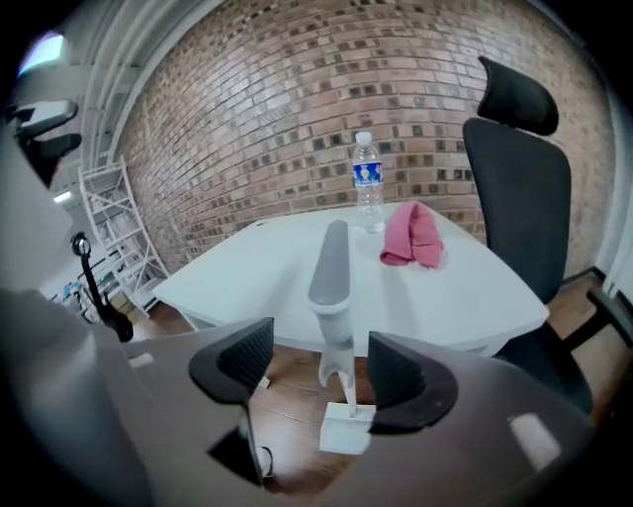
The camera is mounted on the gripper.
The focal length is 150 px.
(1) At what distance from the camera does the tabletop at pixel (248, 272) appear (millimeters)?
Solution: 295mm from the camera.
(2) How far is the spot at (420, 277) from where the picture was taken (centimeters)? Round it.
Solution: 19cm, roughly.
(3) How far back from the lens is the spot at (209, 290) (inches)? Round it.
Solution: The depth is 10in.
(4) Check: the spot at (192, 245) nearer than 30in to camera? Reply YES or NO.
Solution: NO.
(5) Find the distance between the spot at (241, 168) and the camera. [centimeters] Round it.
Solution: Maybe 65cm.
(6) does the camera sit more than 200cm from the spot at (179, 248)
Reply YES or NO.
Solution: NO.
